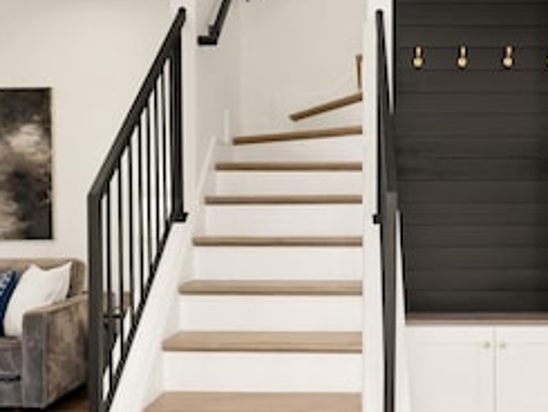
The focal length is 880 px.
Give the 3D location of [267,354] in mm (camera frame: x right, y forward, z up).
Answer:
(-23, 3573, -608)

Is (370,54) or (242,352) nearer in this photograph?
(242,352)

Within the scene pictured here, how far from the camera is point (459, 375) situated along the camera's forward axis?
14.3ft

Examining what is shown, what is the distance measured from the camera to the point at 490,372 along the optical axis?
14.3 ft

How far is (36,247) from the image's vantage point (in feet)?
21.4

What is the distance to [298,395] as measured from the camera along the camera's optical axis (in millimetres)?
3523

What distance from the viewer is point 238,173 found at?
493 centimetres

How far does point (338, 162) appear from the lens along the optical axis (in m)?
5.15

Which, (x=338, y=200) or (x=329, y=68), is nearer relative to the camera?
(x=338, y=200)

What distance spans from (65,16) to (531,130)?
3.55 meters

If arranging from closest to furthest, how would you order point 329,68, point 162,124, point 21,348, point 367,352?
point 367,352
point 162,124
point 21,348
point 329,68

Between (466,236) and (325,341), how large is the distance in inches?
59.1

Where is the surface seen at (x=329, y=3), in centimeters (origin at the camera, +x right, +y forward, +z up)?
(40, 619, 142)

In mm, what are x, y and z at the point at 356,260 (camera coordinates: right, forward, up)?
(402, 4194, -265)

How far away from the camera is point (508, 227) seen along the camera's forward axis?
15.8 ft

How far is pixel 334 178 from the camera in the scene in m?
4.90

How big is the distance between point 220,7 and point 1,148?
7.57ft

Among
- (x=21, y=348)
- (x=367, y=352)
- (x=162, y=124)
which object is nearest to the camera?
(x=367, y=352)

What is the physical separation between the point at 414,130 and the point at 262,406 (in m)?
2.08

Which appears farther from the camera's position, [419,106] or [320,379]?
[419,106]

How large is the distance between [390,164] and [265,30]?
10.7ft

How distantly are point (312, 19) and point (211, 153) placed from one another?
1772 mm

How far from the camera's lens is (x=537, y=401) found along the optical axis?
4.34 meters
